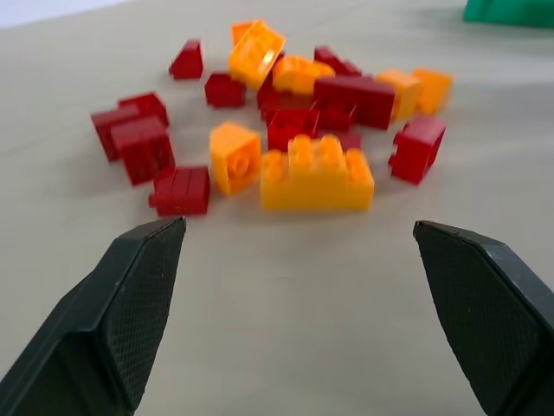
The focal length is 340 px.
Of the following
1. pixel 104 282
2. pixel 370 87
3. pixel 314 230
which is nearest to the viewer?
pixel 104 282

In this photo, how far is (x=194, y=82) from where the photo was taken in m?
0.341

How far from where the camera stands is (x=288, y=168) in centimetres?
19.0

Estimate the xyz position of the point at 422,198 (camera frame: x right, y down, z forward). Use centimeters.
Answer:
(8.6, -0.6, 19.8)

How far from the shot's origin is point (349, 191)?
0.604 feet

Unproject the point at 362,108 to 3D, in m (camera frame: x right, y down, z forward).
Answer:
(0.064, -0.075, 0.253)

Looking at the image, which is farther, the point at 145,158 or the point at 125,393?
the point at 145,158

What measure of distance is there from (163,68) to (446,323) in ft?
1.240

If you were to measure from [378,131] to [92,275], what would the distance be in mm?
233

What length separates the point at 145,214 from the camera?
195 mm

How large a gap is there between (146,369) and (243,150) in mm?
140

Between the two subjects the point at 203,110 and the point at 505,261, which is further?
the point at 203,110

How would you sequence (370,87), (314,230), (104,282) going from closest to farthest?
(104,282) < (314,230) < (370,87)

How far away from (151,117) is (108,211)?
6.9cm

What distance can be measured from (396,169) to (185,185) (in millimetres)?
127

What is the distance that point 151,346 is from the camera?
0.074 m

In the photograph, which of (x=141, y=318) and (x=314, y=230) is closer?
(x=141, y=318)

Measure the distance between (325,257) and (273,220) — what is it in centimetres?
3.7

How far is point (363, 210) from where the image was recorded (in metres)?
0.192

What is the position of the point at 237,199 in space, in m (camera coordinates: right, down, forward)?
(-0.022, -0.006, 0.202)

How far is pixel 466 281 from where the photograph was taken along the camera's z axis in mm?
76

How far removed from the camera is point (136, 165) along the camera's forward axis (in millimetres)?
209

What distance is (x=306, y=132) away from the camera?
223 mm
